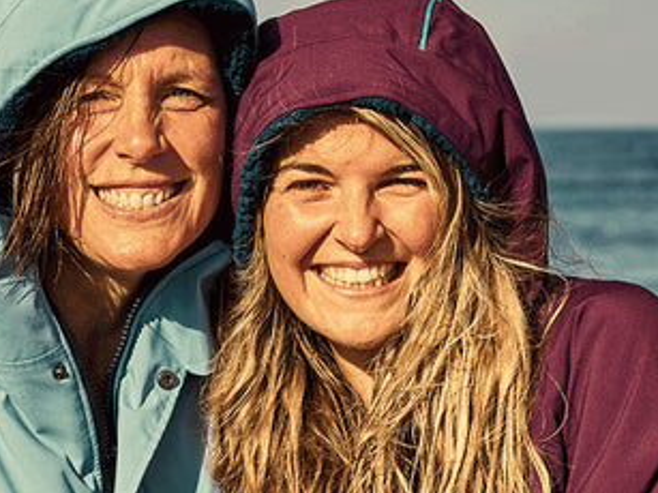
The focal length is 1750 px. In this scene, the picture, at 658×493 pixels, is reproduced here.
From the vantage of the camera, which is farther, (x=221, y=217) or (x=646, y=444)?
(x=221, y=217)

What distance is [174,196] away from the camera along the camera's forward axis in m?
2.60

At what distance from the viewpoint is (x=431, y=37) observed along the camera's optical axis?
2659 millimetres

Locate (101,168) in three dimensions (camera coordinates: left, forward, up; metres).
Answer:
(0.33, 2.54, 0.11)

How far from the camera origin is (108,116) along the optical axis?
2534 millimetres

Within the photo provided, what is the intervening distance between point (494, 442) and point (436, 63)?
57 cm

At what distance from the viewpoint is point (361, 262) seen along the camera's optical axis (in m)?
2.70

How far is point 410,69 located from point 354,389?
0.57 meters

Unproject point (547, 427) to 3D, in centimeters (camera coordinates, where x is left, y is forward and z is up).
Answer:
(-31, 253, -26)

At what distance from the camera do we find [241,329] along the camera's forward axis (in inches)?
111

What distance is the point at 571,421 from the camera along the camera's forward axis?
8.23 ft

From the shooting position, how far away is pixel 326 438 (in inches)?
111

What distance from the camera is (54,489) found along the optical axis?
2.43m

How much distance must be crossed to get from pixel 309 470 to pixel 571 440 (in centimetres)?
47

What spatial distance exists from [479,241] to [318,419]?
0.41m

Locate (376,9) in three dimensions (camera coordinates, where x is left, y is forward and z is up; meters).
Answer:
(-0.07, 2.70, 0.36)

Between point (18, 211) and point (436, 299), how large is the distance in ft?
2.15

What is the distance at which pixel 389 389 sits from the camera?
2765 mm

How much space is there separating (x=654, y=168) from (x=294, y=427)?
52.5 m
